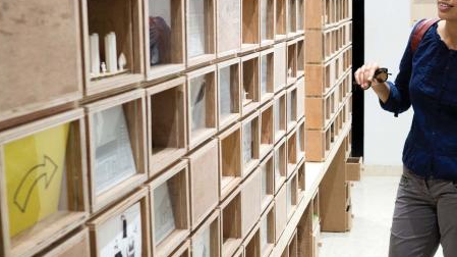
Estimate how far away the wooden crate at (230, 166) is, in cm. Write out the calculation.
Edges: (238, 123), (222, 199)
Physical span ≈ 20.4 cm
Apparent span = sqrt((238 - 222)^2 + (199 - 123)^2) = 78 px
Focal length ≈ 660 px
Depth = focal length * physical span / apparent span = 660 * 20.4 / 78 = 172.6 cm
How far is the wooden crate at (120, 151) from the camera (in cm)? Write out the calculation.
Edges: (143, 89), (92, 213)
Physical span ≈ 22.0 cm
Apparent span = sqrt((143 - 92)^2 + (213 - 89)^2) = 134 px
Depth = focal length * physical span / apparent span = 660 * 22.0 / 134 = 108.4 cm
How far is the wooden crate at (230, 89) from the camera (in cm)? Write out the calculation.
Edges: (227, 61), (228, 124)
Physical span ≈ 16.4 cm
Apparent span = sqrt((228 - 227)^2 + (124 - 61)^2) = 63 px
Depth = focal length * physical span / apparent span = 660 * 16.4 / 63 = 171.8 cm
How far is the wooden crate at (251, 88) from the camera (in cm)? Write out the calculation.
Edges: (250, 54), (250, 111)
Physical span ≈ 16.5 cm
Apparent span = 111 - 54 = 57 px
Depth = focal length * physical span / apparent span = 660 * 16.5 / 57 = 191.1 cm
